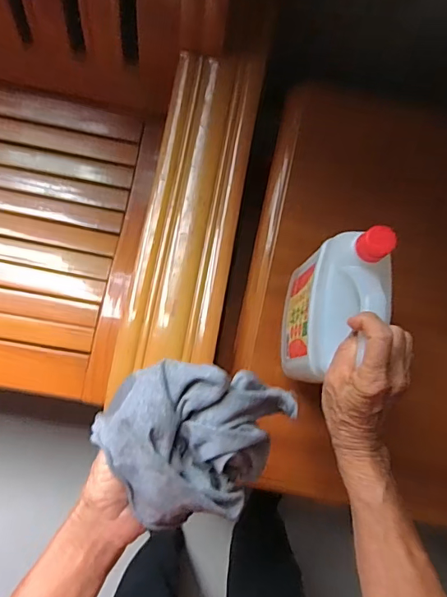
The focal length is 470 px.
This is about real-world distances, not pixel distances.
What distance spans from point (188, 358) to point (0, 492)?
90.4 cm

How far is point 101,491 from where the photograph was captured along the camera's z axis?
0.354 m

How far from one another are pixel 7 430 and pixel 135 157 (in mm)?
798

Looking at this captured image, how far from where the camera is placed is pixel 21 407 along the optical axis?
1226 mm

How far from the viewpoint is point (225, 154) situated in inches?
24.65

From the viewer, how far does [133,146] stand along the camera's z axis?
858 millimetres

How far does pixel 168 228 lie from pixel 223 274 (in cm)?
9.3

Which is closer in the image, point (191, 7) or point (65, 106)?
point (191, 7)

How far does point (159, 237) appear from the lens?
0.592 meters

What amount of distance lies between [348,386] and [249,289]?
0.918 ft

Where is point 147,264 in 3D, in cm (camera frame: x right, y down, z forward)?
(-9.5, -4.3, 58.5)

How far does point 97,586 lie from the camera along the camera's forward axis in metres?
0.348

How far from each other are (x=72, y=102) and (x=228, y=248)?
48.4 centimetres

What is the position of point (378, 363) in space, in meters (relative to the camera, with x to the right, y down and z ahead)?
(0.123, 0.051, 0.371)

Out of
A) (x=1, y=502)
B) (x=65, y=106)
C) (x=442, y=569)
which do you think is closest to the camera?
(x=65, y=106)

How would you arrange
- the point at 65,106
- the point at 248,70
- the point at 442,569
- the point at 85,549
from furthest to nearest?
1. the point at 442,569
2. the point at 65,106
3. the point at 248,70
4. the point at 85,549

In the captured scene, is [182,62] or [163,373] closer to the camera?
[163,373]

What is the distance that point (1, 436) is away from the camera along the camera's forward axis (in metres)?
1.208

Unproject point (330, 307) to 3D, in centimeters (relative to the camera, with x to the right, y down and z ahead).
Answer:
(10.1, 0.9, 44.2)

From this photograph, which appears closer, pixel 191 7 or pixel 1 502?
pixel 191 7

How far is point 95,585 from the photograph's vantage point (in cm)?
34.8

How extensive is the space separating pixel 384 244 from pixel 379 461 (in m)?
0.187

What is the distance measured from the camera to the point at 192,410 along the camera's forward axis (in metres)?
0.383
